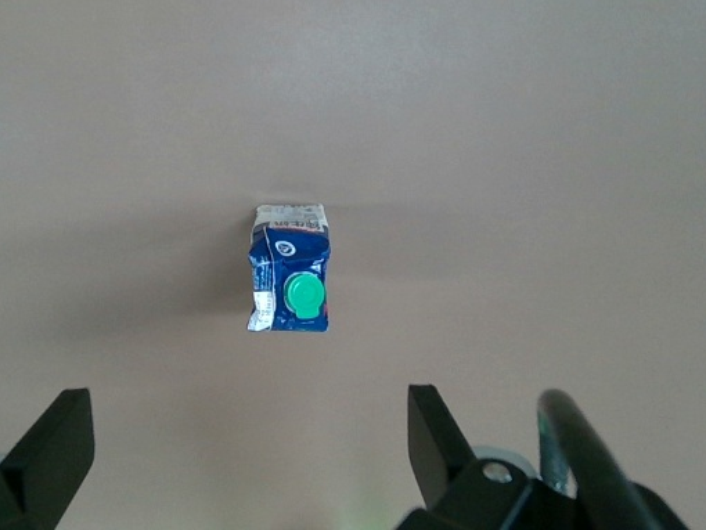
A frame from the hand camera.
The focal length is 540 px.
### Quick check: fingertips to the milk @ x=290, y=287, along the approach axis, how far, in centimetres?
25.6 cm or so.

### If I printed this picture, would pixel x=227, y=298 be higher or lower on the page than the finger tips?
Pixel x=227, y=298 is higher in the picture.

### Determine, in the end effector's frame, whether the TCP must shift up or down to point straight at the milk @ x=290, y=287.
It's down.

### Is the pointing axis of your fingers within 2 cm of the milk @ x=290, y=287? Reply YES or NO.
NO

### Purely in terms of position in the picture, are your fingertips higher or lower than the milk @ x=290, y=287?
The fingertips are lower in the picture.

